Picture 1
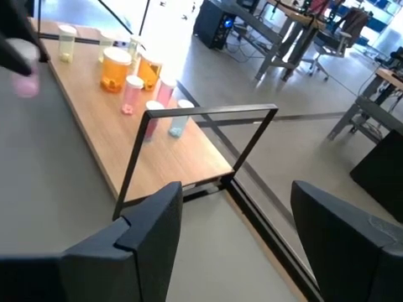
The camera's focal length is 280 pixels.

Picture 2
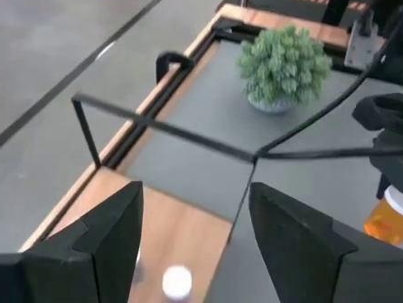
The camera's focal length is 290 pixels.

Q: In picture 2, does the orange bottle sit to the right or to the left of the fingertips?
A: right
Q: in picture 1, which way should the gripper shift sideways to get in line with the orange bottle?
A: left
